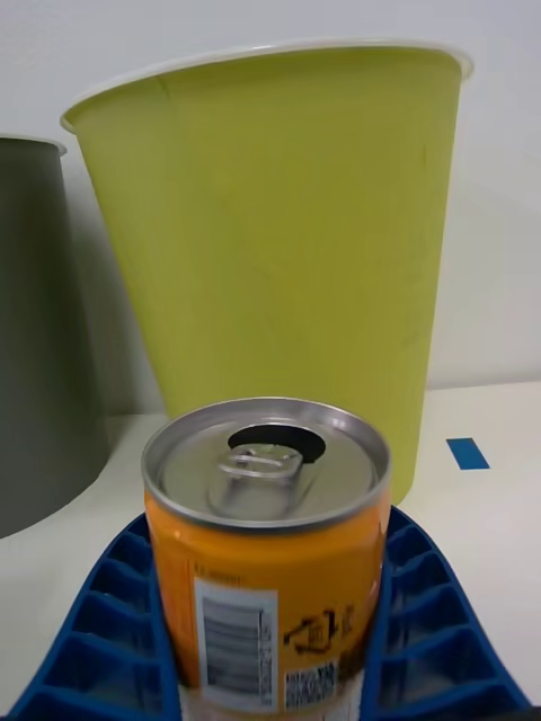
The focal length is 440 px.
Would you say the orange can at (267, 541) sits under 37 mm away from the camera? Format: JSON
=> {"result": false}
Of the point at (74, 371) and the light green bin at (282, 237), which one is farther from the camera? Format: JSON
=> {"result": "point at (74, 371)"}
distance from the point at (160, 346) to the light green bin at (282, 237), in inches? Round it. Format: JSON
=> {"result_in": 4}
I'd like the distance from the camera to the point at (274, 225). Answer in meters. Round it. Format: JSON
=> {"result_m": 0.17}
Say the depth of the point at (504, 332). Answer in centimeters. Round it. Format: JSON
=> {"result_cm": 38}
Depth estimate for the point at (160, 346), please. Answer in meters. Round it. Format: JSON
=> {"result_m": 0.23}
